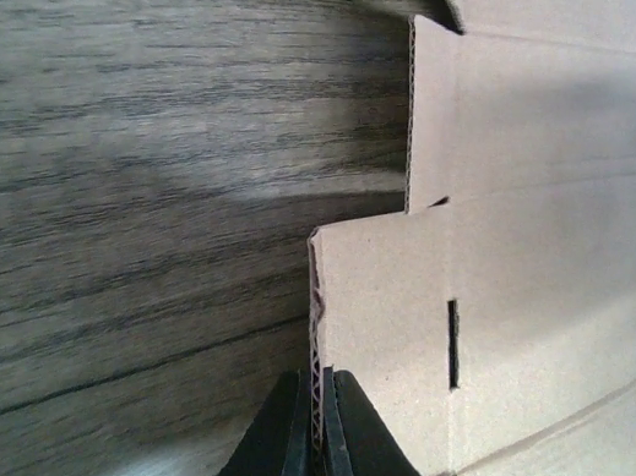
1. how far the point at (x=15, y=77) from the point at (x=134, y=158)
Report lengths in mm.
27
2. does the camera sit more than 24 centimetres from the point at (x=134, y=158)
No.
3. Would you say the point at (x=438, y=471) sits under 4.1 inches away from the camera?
No.
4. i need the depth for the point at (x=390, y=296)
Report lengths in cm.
14
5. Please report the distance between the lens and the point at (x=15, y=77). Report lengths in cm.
9
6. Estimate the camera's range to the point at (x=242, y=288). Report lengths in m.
0.12
